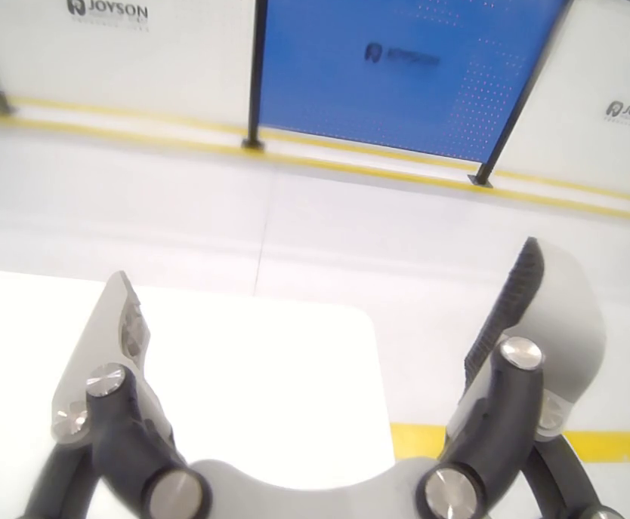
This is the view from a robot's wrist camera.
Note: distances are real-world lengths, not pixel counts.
The spot at pixel (x=93, y=109) lies at a distance from the spot at pixel (x=464, y=152) of about 2.21 m.
The depth of the spot at pixel (x=464, y=152) minus the depth of the spot at pixel (x=336, y=192) comes out to 0.31 m.
The depth of the spot at pixel (x=220, y=341) is 0.43 m.
The spot at pixel (x=127, y=267) has a depth from the camera of 1.34 m.
The spot at pixel (x=328, y=26) sits 1.75 m from the camera.
